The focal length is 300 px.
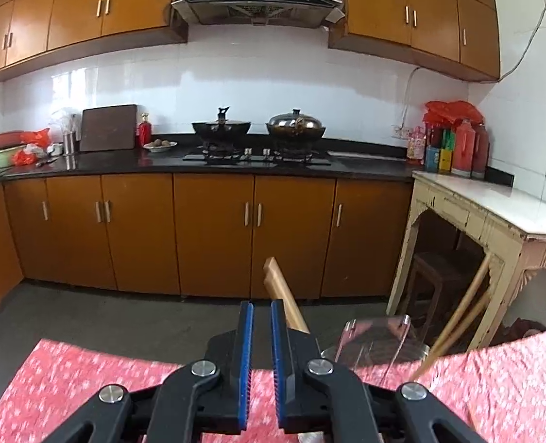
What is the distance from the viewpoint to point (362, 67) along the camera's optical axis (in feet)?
5.506

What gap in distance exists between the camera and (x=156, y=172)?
4.184 feet

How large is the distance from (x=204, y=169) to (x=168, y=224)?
0.325 m

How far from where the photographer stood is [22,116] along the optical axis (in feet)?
5.175

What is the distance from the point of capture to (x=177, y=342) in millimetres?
1242

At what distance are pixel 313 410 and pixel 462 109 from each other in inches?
84.09

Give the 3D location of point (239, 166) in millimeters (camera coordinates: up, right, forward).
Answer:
(244, -146, 1310)

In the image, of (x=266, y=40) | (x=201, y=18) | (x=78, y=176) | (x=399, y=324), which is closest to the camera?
(x=399, y=324)

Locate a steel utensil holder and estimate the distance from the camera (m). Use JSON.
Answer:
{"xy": [381, 346], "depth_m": 0.307}

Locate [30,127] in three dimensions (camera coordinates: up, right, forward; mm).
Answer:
(730, -1794, 1615)

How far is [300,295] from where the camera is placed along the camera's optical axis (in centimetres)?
157.0

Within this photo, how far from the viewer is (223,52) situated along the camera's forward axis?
1602 mm

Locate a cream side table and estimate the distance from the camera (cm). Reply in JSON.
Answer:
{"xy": [507, 220], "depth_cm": 68.1}

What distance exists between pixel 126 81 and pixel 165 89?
0.940ft

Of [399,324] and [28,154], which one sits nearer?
[399,324]

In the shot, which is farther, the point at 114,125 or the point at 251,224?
the point at 114,125

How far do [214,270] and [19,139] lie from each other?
1634 mm

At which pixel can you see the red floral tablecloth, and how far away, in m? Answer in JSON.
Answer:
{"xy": [69, 394], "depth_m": 0.305}

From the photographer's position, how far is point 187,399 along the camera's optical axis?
6.2 cm

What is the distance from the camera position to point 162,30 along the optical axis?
1.259 m
